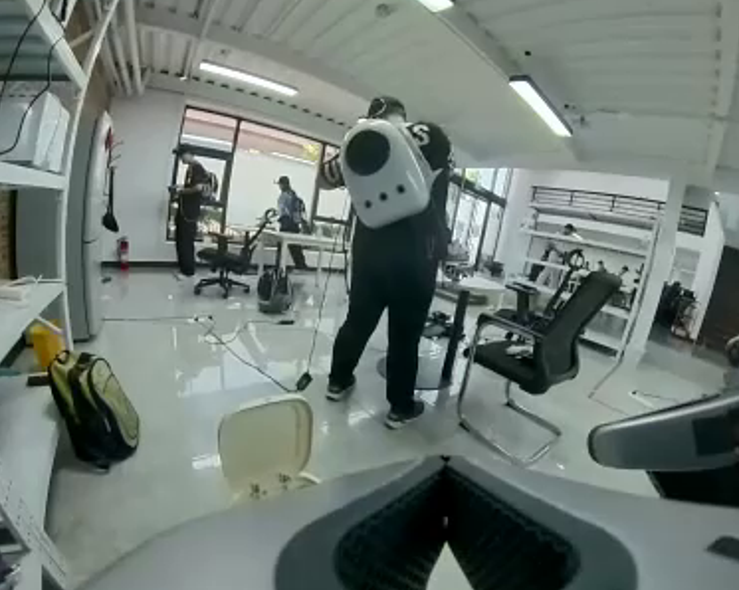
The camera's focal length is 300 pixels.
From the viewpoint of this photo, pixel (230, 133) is 458.0 centimetres away.
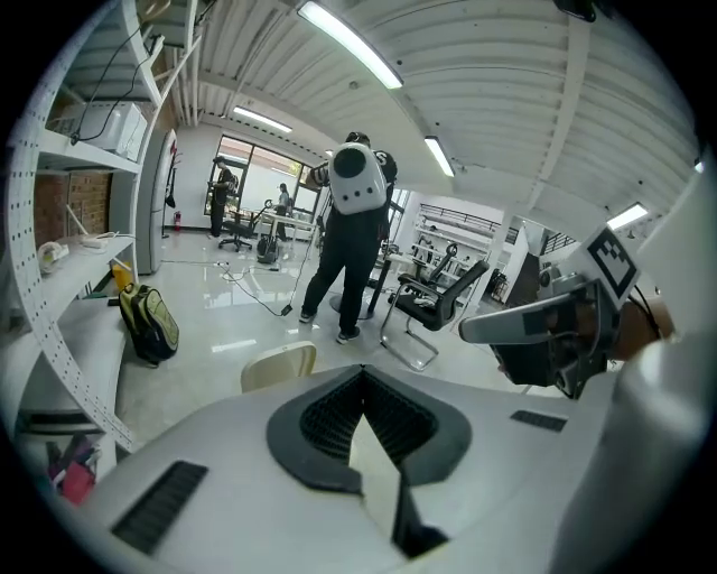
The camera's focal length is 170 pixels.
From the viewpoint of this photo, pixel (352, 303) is 126.7 centimetres away.
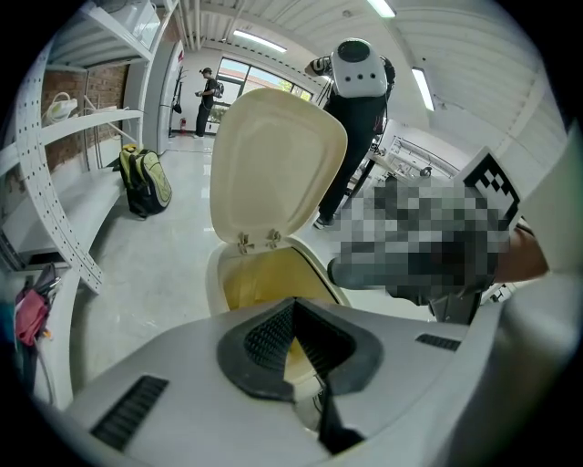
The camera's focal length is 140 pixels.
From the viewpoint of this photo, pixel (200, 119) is 230.6 centimetres away.
